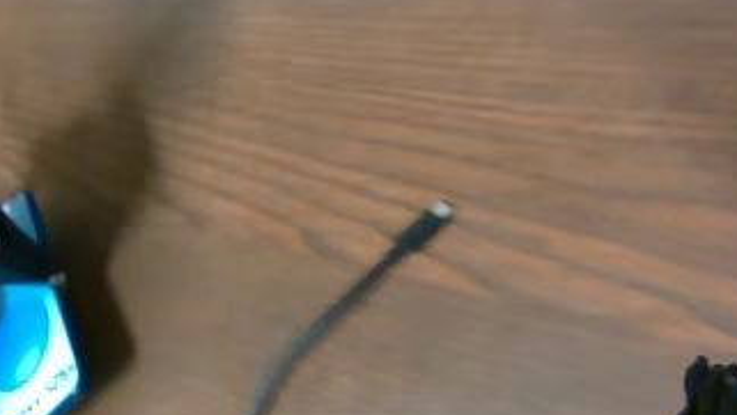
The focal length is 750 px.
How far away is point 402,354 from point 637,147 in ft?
0.425

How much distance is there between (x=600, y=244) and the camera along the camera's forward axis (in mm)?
309

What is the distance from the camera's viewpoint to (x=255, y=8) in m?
0.449

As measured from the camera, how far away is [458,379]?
1.034ft

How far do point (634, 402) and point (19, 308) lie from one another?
1.055ft

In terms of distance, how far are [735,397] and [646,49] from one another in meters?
0.266

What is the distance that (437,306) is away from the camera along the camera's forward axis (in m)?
0.330

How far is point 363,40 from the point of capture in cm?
40.1

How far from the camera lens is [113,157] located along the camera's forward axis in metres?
0.464

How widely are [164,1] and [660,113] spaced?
330mm

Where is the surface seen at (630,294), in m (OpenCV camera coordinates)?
(0.098, 0.033, 0.297)

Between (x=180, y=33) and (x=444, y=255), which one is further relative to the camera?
(x=180, y=33)

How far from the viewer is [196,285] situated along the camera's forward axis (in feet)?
1.301

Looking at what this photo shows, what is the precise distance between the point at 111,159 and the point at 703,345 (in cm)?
34.7

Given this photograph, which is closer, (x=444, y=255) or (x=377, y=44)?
(x=444, y=255)

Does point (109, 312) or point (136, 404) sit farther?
point (109, 312)

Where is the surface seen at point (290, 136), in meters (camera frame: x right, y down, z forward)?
(-0.043, -0.039, 0.401)

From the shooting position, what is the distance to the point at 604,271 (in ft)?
0.998

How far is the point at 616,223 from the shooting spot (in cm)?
30.9

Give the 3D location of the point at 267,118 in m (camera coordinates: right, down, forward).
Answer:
(-0.058, -0.050, 0.414)

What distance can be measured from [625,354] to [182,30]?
331mm

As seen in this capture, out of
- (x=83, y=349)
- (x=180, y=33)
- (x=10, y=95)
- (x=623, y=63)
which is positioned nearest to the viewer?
(x=623, y=63)

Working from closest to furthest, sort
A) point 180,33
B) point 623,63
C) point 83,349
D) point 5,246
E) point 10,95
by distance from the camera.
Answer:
point 623,63 < point 5,246 < point 83,349 < point 180,33 < point 10,95
